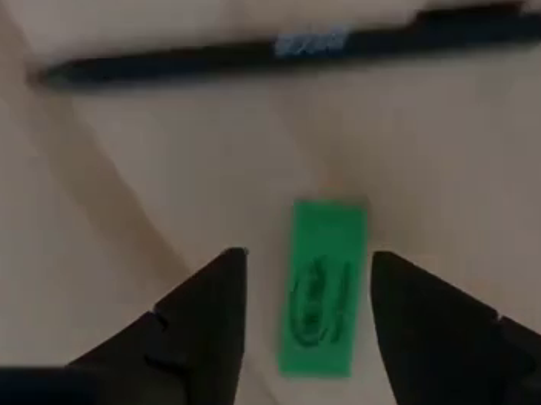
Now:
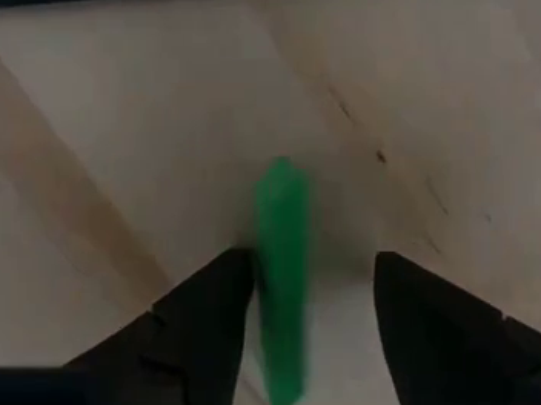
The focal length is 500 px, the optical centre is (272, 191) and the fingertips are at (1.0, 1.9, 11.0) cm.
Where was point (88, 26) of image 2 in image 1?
[153, 106]
